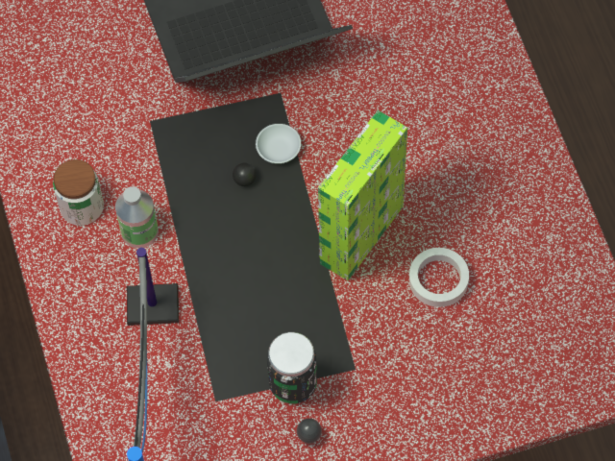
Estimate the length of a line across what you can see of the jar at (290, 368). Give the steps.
True size ~ 7.8 cm
Edges: (268, 369), (315, 367)
Apparent size = sqrt((315 - 268)**2 + (369 - 367)**2) = 47 px
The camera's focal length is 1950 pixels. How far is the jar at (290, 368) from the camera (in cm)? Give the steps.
Distance = focal length * true size / apparent size = 1950 * 7.8 / 47 = 323.6 cm
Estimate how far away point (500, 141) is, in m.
3.567
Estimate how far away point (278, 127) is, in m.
3.566
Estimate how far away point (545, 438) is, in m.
3.314
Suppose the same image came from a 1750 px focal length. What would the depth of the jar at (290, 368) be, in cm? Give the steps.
Distance = focal length * true size / apparent size = 1750 * 7.8 / 47 = 290.4 cm
